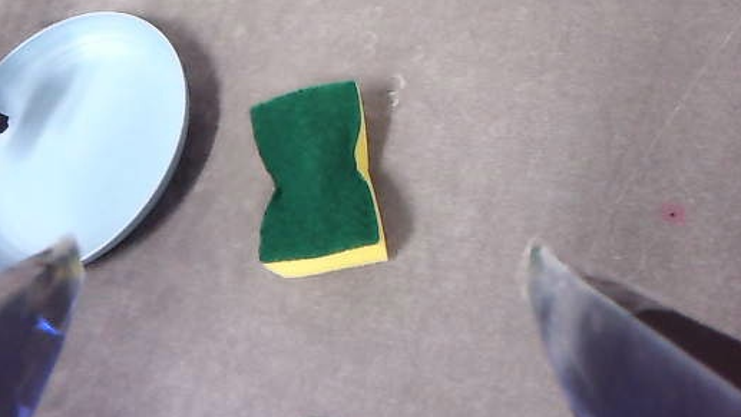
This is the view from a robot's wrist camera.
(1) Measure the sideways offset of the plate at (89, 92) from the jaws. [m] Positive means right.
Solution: -0.160
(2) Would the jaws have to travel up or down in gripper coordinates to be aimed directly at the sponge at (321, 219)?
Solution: down
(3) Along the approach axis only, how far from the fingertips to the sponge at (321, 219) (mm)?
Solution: 193
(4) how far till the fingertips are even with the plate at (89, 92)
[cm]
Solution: 35.2
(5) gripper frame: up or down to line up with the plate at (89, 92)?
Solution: down
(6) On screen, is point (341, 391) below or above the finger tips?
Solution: below
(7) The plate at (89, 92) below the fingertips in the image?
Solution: no
